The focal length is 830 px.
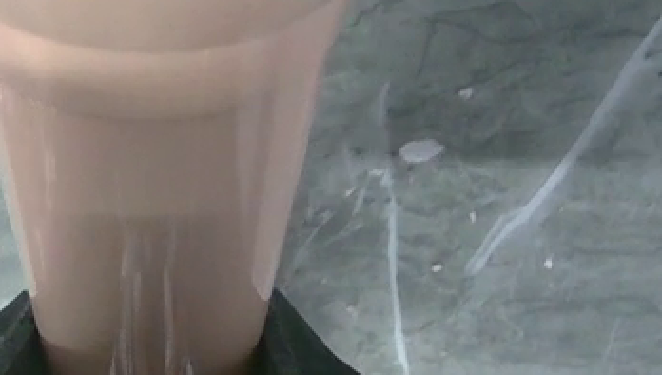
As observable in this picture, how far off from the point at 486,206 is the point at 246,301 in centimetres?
8.1

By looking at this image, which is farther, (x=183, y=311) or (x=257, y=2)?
(x=183, y=311)

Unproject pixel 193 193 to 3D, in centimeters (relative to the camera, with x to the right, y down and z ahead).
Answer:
(-1.5, 0.1, 8.6)

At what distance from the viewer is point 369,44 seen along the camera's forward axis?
16.0 cm

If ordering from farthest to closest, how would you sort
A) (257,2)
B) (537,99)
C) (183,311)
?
(537,99)
(183,311)
(257,2)

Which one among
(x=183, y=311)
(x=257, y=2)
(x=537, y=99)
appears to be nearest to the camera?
(x=257, y=2)

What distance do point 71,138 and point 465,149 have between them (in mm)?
106

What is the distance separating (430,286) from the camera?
0.192m

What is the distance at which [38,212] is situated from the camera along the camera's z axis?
90 mm

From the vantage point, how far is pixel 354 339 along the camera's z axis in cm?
20.5

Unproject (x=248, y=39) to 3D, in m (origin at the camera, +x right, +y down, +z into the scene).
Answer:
(-0.007, -0.013, 0.071)

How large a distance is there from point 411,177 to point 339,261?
0.093ft

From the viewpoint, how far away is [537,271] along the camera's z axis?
0.186 meters

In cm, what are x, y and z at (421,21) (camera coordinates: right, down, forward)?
(1.6, -3.0, 15.7)

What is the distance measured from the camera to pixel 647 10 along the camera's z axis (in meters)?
0.152

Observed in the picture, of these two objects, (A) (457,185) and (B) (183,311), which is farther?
(A) (457,185)

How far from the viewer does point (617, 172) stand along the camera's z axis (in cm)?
17.0

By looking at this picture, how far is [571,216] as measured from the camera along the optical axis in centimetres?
17.7

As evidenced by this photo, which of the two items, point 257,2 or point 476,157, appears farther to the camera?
point 476,157

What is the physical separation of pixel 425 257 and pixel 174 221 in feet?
0.349

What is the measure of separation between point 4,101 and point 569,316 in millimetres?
146

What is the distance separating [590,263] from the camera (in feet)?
0.601

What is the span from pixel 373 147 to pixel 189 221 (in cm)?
8.8
